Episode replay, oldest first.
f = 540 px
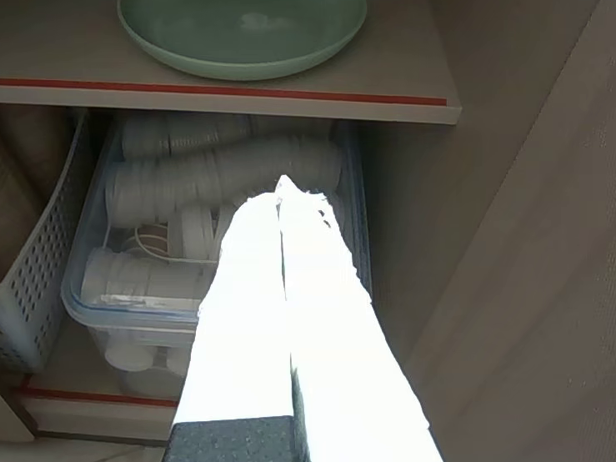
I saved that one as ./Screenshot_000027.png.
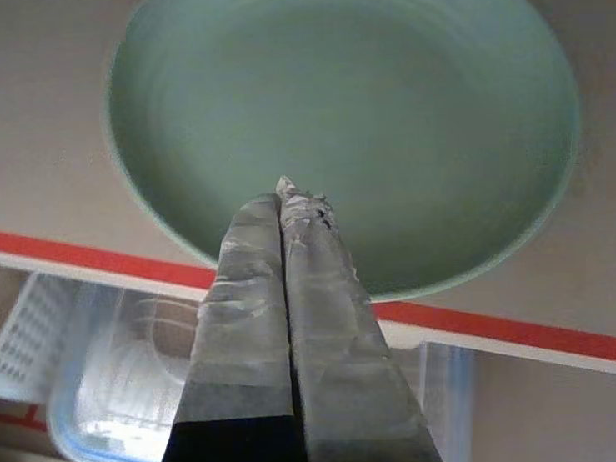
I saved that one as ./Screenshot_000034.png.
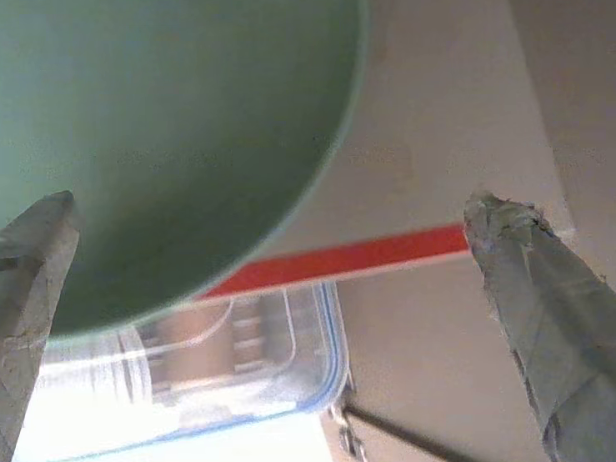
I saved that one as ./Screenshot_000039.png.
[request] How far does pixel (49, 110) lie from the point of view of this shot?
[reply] ~168 millimeters
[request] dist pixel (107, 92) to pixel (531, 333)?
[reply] ~144 millimeters
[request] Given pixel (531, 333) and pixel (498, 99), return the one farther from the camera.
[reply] pixel (498, 99)
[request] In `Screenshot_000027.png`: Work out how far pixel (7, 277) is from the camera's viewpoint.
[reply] ~525 millimeters
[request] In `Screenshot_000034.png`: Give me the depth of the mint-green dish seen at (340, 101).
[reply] ~271 millimeters
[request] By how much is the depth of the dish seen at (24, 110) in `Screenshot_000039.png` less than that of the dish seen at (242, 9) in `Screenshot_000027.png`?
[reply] 305 millimeters
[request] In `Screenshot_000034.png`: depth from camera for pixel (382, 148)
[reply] ~260 millimeters
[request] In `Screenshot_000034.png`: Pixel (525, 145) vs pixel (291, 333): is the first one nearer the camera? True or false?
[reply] false
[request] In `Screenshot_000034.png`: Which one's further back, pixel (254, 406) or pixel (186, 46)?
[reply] pixel (186, 46)
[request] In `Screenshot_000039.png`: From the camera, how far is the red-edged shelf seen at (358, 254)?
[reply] ~181 millimeters
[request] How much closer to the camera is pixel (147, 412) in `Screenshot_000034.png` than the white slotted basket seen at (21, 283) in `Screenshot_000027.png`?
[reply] 176 millimeters
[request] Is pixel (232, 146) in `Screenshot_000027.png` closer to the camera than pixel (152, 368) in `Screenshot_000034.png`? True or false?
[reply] false
